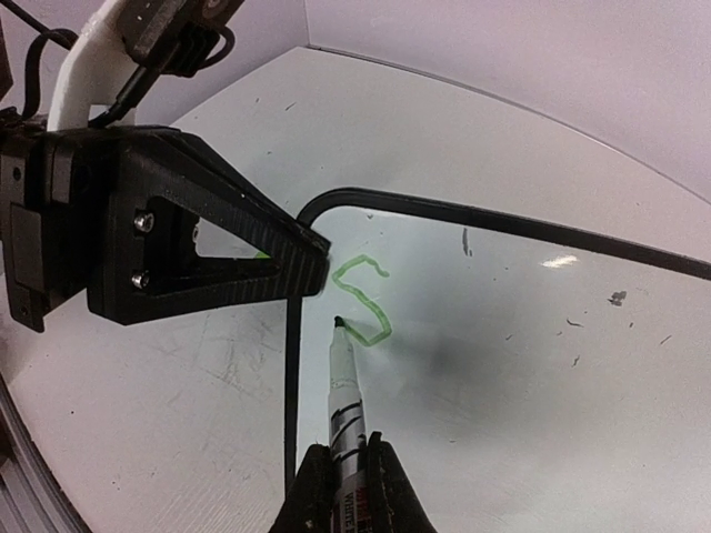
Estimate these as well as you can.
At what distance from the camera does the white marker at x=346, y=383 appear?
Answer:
112 mm
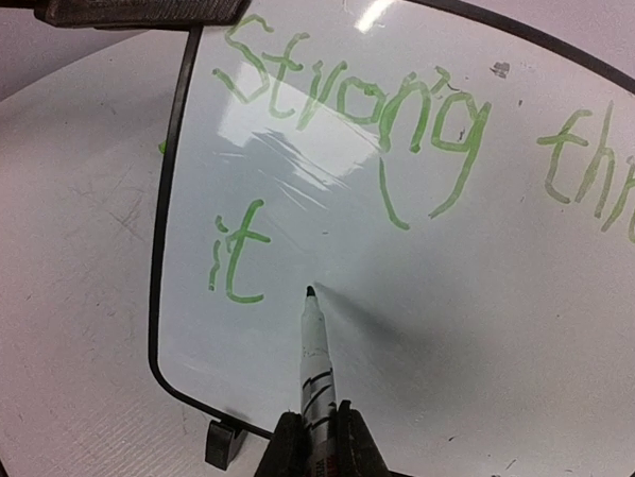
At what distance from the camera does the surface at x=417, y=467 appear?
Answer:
159 mm
